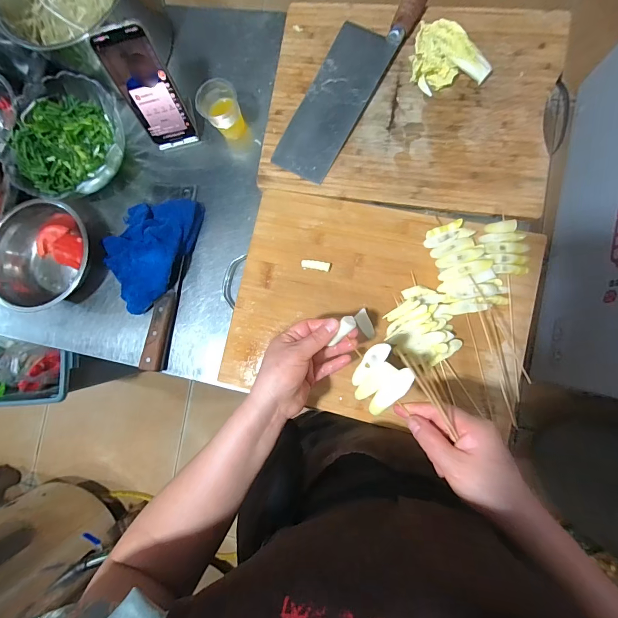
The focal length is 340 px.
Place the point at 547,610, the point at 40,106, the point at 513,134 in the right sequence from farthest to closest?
1. the point at 40,106
2. the point at 513,134
3. the point at 547,610

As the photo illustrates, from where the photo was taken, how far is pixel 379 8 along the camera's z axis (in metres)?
0.510

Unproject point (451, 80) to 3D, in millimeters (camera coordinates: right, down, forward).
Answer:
(202, -323, 479)

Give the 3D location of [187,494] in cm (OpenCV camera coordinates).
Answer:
(-11.8, 18.1, 32.9)

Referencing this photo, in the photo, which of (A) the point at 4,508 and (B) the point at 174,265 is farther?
(A) the point at 4,508

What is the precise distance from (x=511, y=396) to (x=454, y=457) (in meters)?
0.183

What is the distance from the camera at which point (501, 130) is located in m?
0.469

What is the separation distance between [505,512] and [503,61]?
1.845ft

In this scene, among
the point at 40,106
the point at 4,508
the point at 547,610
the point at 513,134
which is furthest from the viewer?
the point at 4,508

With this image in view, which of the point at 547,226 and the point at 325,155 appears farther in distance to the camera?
the point at 547,226

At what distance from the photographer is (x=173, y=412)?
135.8 cm

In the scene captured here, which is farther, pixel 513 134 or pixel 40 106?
pixel 40 106

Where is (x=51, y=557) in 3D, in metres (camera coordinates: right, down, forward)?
(-0.967, 0.936, 1.273)

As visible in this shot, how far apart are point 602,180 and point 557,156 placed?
31.1cm

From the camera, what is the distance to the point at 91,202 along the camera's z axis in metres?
0.572

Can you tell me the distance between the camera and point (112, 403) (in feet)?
4.594

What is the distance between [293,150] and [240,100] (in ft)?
0.465

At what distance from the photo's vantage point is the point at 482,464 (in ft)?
0.954

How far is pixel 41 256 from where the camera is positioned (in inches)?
22.21

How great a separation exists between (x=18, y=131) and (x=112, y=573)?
623 mm

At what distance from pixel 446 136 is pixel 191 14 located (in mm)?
486

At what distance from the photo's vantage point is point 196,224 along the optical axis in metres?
0.532

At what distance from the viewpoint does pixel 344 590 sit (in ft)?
0.604
